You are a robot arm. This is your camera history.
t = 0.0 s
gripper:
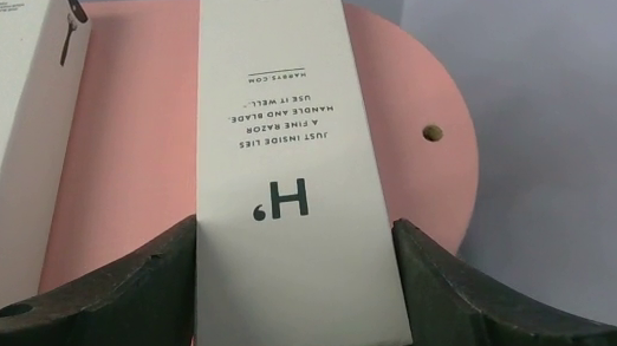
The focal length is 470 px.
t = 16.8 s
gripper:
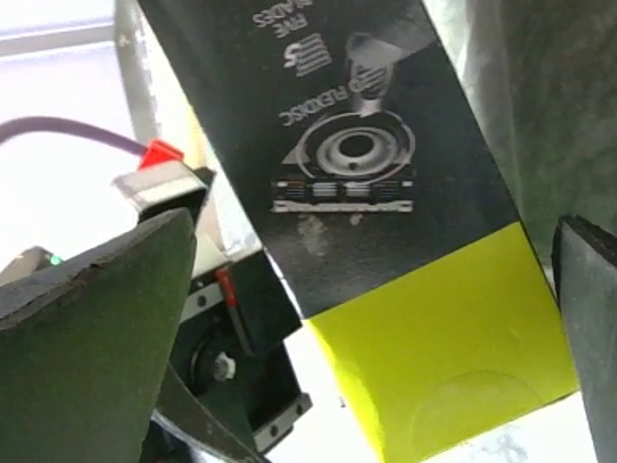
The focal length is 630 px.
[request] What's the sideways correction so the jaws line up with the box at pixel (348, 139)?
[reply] 0.004 meters to the left
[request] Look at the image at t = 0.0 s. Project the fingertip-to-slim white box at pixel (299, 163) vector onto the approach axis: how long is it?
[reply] ~0.012 meters
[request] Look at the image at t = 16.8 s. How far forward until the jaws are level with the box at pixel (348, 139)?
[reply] ~0.007 meters
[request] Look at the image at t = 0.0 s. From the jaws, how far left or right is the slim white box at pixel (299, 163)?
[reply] 0.001 meters to the right
